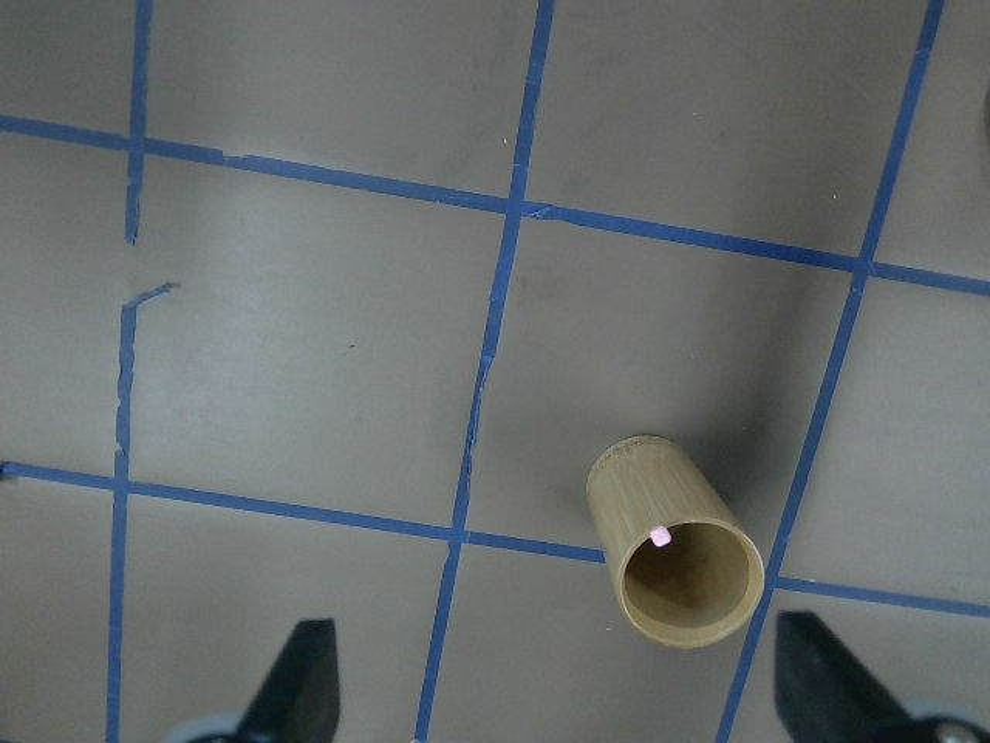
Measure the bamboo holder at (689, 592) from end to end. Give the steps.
Real span ≈ 14.2 cm
Edge pixels: (600, 457), (728, 633)
Span in the image = sqrt((728 - 600)^2 + (633 - 457)^2) = 218 px
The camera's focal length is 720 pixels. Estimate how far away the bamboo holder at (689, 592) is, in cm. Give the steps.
Depth = focal length * real span / span in the image = 720 * 14.2 / 218 = 46.9 cm
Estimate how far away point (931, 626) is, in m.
0.547
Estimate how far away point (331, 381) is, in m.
0.498
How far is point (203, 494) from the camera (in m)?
0.518
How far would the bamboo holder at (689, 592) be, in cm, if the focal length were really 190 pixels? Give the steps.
Depth = focal length * real span / span in the image = 190 * 14.2 / 218 = 12.4 cm
